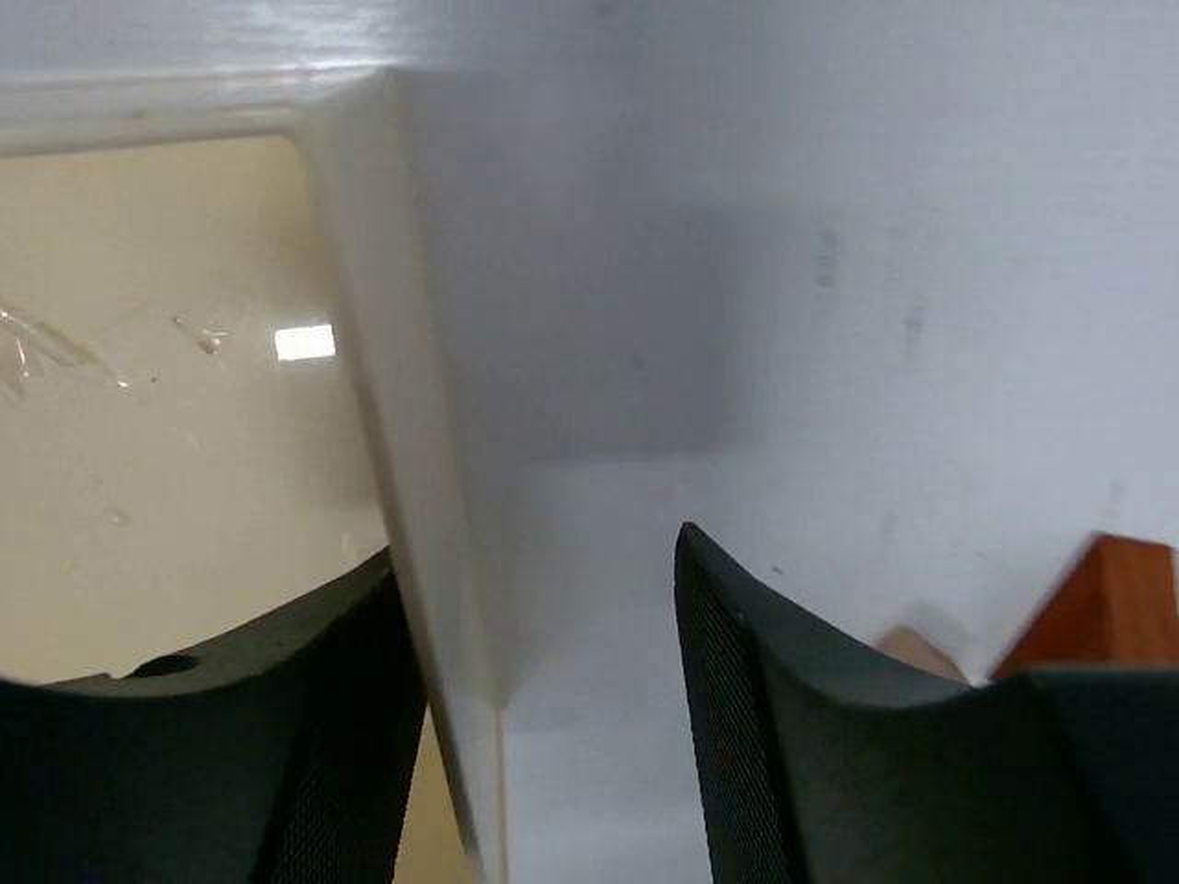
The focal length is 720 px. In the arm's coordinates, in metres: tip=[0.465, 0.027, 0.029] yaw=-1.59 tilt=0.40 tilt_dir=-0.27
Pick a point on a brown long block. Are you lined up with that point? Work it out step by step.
Brown long block: pixel (1111, 612)
Going straight down, the gripper lands at: (553, 488)
Gap right in the image ≈ 0.148 m
Gap up in the image ≈ -0.042 m
Image right, in the arm's axes = (cos(yaw), sin(yaw)) = (cos(-1.59), sin(-1.59)) = (-0.019, -1.000)
Image up, in the arm's axes = (-sin(yaw), cos(yaw)) = (1.000, -0.019)
Move = gap right × image right + gap up × image up = 0.148 × (-0.019, -1.000) + (-0.042) × (1.000, -0.019) = (-0.045, -0.147) m
Target = tip + move = (0.465, 0.027) + (-0.045, -0.147) = (0.420, -0.120) m
Distance to move = √((-0.045)² + (-0.147)²) = 0.154 m
Lined up (within 0.02 m)? 0.154 ≥ 0.02, so no
